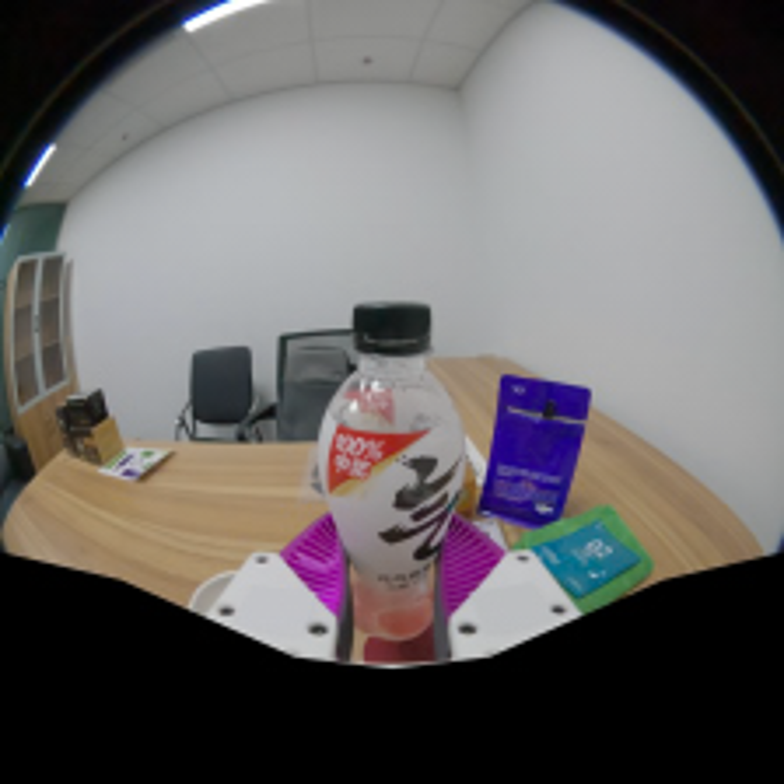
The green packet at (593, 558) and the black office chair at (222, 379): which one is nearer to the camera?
the green packet
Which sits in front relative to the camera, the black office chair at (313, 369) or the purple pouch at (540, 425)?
the purple pouch
